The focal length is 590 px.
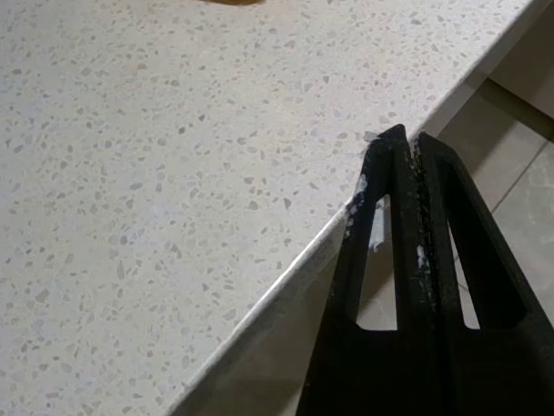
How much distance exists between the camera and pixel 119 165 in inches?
11.27

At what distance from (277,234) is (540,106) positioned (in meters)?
0.96

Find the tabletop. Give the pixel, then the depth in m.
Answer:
(47, 157), 0.293 m

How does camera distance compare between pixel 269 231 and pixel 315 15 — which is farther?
pixel 315 15

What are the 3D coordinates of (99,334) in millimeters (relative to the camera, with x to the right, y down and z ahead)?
(-71, 51, 258)

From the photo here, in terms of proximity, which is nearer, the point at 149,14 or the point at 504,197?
the point at 149,14

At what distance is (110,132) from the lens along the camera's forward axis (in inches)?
11.56

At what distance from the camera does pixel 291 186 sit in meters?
0.27

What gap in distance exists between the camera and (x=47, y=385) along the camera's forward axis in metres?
0.25

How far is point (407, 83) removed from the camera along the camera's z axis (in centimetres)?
28.1

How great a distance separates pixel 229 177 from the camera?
0.906 ft

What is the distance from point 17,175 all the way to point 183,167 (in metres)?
0.08

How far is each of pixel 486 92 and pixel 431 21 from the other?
0.97 m

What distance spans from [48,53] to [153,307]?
0.485ft

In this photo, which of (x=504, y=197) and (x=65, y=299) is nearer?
(x=65, y=299)

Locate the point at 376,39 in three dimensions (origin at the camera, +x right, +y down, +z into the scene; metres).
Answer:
(0.050, -0.085, 0.292)

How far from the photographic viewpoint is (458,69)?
279 mm

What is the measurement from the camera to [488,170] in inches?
45.13
